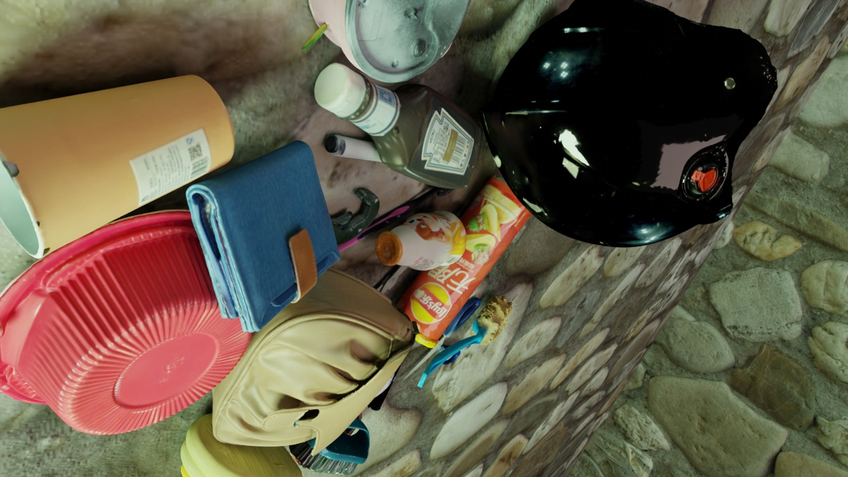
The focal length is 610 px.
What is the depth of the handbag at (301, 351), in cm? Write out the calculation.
Edges: (370, 286), (222, 442)
Physical span across the view ≈ 19.5 cm
Apparent span = √((370 − 222)² + (442 − 286)²) = 215 px
Distance = focal length × physical span ÷ apparent span = 610 × 19.5 ÷ 215 = 55.3 cm
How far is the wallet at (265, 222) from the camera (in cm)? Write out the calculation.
Edges: (214, 176), (261, 329)
Physical span across the view ≈ 11.6 cm
Apparent span = √((261 − 214)² + (329 − 176)²) = 160 px
Distance = focal length × physical span ÷ apparent span = 610 × 11.6 ÷ 160 = 44.2 cm
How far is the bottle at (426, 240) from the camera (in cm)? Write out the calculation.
Edges: (375, 254), (465, 231)
Physical span across the view ≈ 9.9 cm
Apparent span = √((465 − 375)² + (254 − 231)²) = 93 px
Distance = focal length × physical span ÷ apparent span = 610 × 9.9 ÷ 93 = 64.9 cm
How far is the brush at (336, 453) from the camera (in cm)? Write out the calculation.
Edges: (296, 462), (369, 432)
Physical span across the view ≈ 9.9 cm
Apparent span = √((369 − 296)² + (462 − 432)²) = 79 px
Distance = focal length × physical span ÷ apparent span = 610 × 9.9 ÷ 79 = 76.4 cm
